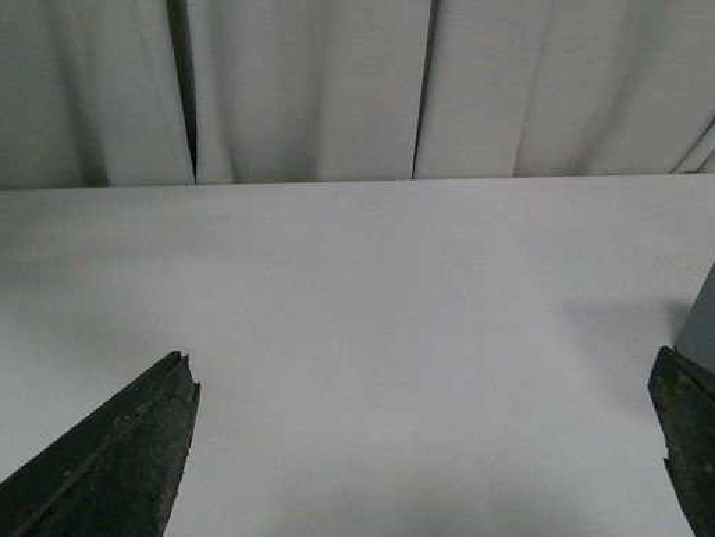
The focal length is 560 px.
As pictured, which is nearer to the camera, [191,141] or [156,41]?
[156,41]

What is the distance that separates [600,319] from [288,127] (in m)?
0.32

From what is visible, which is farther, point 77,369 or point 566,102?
point 566,102

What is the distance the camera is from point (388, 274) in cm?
43.5

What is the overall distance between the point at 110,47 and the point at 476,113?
322mm

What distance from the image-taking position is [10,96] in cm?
47.4

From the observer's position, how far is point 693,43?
49.3cm

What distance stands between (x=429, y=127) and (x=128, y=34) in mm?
270

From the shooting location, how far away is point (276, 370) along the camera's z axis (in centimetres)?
34.7

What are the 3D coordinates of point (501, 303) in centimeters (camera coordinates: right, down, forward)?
(10.6, 2.6, 40.9)

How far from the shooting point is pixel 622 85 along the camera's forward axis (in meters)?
0.52

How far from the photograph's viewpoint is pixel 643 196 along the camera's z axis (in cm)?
55.5

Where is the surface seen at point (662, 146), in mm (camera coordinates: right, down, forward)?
(317, -126, 568)

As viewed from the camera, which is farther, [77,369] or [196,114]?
[196,114]

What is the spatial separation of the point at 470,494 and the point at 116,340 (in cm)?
24.2

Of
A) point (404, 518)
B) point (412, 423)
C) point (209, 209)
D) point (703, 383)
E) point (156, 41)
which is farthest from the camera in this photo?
point (209, 209)

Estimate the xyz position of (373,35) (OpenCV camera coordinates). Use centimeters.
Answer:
(1.3, -19.6, 46.4)

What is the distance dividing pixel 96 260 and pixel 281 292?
0.15 m

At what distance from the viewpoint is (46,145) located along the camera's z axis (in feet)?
1.67

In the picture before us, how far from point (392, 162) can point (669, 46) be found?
0.27 metres

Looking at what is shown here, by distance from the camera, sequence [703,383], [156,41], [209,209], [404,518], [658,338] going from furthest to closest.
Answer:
1. [209,209]
2. [156,41]
3. [658,338]
4. [404,518]
5. [703,383]

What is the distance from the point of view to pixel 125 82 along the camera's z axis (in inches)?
18.50

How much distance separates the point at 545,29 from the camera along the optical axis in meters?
0.47
